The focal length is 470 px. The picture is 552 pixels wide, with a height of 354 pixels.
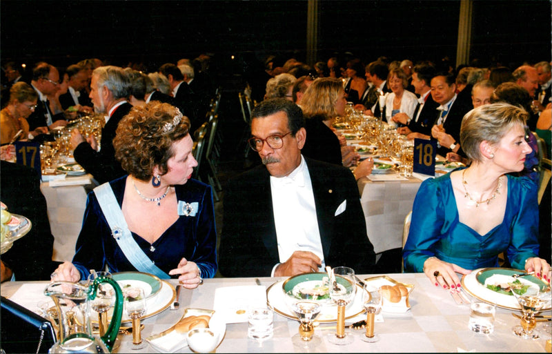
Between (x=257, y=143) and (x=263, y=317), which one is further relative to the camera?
(x=257, y=143)

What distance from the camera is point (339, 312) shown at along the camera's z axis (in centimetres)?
137

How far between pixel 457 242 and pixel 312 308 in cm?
104

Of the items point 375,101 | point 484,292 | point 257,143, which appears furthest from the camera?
point 375,101

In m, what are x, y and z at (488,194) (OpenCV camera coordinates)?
(0.96, 0.08, 2.12)

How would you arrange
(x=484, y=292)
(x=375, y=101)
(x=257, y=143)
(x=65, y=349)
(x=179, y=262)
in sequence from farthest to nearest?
(x=375, y=101), (x=257, y=143), (x=179, y=262), (x=484, y=292), (x=65, y=349)

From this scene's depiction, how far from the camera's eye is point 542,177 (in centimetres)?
306

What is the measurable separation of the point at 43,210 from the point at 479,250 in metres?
2.12

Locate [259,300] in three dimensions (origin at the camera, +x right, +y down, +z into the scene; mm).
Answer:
(-57, 413, 1572)

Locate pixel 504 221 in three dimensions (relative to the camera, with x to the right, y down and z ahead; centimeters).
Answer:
(102, 20, 210)

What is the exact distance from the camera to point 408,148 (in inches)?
153

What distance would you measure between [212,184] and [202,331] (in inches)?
189

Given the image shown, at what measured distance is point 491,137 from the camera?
2.02m

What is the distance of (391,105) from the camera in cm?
652

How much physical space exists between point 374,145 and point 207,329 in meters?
3.61

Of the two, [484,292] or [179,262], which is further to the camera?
[179,262]

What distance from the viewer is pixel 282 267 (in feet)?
6.89

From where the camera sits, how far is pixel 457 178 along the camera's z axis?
2145 millimetres

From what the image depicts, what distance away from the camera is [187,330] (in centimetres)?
139

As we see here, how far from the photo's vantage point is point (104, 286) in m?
1.43

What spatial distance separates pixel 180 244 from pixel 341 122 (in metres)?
4.37

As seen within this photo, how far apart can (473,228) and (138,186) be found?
4.99 feet

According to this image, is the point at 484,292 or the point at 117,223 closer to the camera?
the point at 484,292
